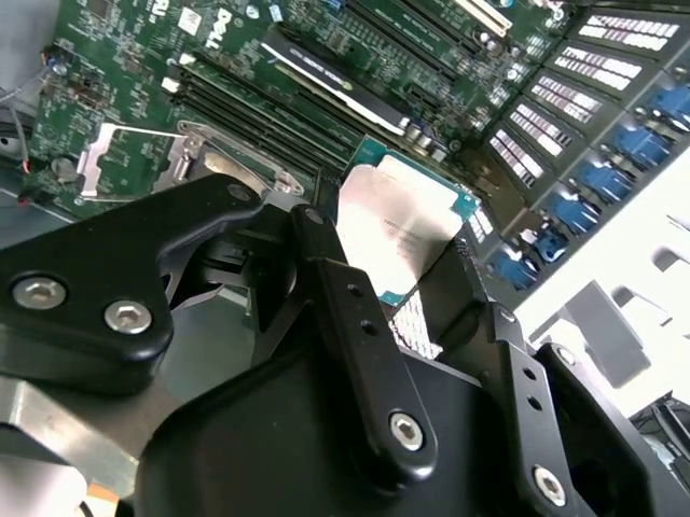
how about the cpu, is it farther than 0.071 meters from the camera yep
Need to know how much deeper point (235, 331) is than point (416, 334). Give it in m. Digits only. 0.055
